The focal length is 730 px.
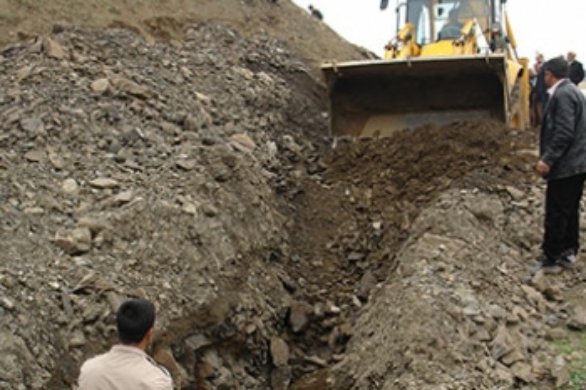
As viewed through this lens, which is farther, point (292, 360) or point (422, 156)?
point (422, 156)

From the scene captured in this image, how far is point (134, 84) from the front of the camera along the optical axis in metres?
7.55

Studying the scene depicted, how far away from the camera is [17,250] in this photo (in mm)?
5034

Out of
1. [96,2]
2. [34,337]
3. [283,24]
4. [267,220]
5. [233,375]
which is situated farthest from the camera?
[283,24]

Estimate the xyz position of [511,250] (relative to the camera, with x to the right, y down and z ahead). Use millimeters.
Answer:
(1830, 468, 6221)

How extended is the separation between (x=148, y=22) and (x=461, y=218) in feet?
19.1

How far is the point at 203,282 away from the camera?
5684 millimetres

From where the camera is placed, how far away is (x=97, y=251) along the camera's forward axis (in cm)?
532

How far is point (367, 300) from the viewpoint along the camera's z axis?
20.9ft

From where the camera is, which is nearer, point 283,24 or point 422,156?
point 422,156

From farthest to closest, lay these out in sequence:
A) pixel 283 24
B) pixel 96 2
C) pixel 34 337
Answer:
pixel 283 24, pixel 96 2, pixel 34 337

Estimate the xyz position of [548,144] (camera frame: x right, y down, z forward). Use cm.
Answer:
(194, -38, 570)

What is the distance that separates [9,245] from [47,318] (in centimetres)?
71

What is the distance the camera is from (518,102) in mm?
8984

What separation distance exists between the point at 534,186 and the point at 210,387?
3.65 m

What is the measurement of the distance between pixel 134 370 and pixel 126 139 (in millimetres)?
3647

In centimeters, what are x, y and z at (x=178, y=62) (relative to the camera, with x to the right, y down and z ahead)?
(-139, -159, 890)

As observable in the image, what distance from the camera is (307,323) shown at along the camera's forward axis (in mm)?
6293

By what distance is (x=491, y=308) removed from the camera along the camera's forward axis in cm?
536

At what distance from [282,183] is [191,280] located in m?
2.45

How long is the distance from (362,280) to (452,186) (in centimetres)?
137

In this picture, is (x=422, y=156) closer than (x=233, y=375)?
No

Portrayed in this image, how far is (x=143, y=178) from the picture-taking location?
6.25m
